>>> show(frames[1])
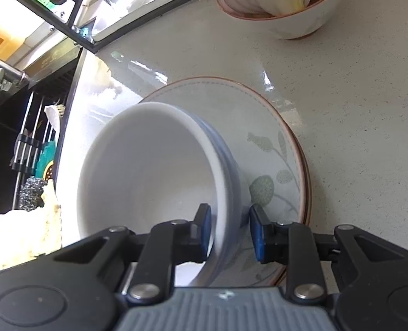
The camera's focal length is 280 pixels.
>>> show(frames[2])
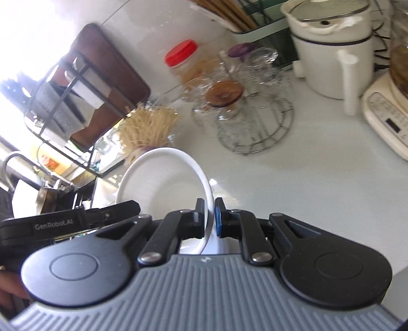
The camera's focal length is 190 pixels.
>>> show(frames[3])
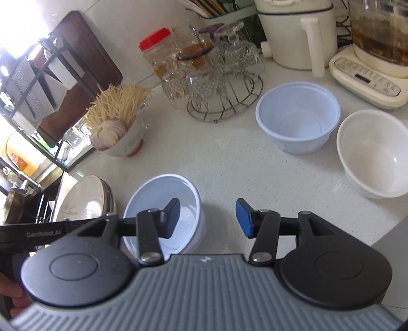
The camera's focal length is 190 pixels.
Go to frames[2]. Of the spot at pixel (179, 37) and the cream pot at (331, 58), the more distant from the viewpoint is the spot at pixel (179, 37).
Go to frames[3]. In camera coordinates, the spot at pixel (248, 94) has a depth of 35 centimetres.
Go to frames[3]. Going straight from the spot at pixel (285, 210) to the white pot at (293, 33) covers 31 centimetres.
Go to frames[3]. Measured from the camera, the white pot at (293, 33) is 27 centimetres away.
